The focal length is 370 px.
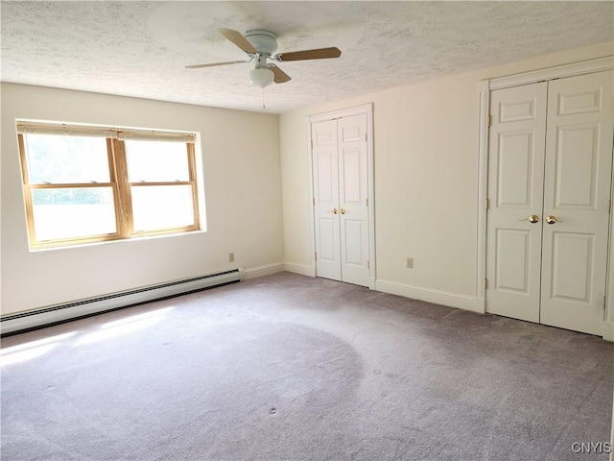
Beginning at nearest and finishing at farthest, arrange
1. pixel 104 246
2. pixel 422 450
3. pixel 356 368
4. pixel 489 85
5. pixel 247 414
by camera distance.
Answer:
pixel 422 450 → pixel 247 414 → pixel 356 368 → pixel 489 85 → pixel 104 246

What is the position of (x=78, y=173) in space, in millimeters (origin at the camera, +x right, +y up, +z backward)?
(-2502, 624, -4027)

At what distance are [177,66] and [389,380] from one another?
300cm

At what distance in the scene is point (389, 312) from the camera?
12.7 feet

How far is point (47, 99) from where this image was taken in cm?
367

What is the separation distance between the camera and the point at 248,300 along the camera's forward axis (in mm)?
4449

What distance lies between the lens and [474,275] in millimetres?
3770

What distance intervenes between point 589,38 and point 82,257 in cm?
505

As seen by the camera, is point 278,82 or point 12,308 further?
point 12,308

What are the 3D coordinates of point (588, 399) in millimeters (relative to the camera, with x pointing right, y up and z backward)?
(1719, -1028, -2248)

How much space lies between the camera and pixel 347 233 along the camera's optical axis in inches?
194

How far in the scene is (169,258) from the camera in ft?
15.3

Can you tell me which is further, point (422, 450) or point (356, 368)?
point (356, 368)

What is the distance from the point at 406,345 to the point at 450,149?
2.05 metres

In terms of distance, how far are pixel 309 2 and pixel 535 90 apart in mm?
2304

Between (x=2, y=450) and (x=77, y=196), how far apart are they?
275 centimetres

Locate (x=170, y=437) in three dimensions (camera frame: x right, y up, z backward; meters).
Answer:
(-0.75, -1.14, -2.03)

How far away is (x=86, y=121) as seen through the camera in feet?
12.9

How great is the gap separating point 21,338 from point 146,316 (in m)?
1.08

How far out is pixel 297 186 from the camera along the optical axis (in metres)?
5.54

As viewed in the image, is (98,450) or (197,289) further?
(197,289)

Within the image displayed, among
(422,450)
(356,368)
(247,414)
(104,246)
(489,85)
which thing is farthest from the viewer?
(104,246)

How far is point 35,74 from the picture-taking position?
324 cm
